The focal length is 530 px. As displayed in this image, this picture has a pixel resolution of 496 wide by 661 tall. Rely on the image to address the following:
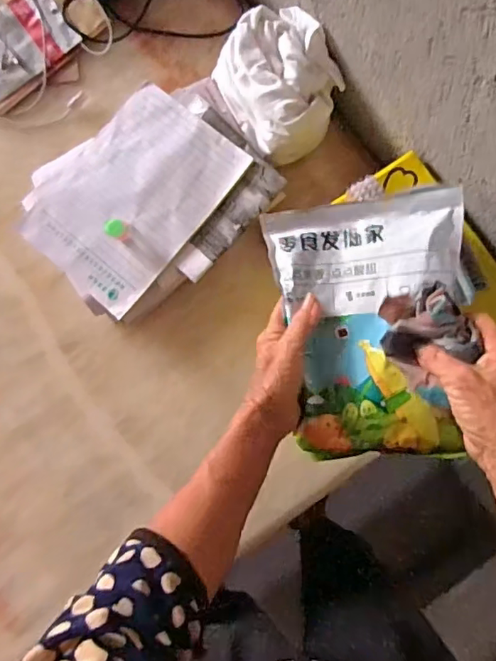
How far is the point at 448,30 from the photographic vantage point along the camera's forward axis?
1.378 ft

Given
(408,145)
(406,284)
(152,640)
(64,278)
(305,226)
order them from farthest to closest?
(64,278)
(408,145)
(305,226)
(406,284)
(152,640)

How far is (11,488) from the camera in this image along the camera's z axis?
717 mm

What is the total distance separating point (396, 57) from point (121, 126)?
0.349 metres

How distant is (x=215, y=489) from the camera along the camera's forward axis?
15.72 inches

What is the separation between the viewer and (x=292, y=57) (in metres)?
0.617

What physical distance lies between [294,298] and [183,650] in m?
0.269

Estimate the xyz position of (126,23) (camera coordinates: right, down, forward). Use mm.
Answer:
(-170, -429, 700)

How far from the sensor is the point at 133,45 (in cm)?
70.3

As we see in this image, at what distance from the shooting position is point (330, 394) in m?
0.469

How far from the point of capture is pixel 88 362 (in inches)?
27.39

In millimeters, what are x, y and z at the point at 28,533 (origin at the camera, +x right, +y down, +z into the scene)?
(-276, 252, 696)

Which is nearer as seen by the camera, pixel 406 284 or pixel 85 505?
pixel 406 284

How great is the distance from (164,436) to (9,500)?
0.736 ft

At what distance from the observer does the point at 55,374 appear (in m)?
0.708

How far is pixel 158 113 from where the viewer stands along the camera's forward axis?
2.185 ft

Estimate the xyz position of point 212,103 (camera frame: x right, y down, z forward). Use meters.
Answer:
(-0.047, -0.296, 0.666)

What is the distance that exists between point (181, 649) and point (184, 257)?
0.425m

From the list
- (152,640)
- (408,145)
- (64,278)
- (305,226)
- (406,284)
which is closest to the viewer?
(152,640)

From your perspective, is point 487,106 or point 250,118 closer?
point 487,106

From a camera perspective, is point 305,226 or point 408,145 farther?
point 408,145

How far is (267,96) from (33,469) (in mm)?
567

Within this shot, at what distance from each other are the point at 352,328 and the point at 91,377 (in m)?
0.379
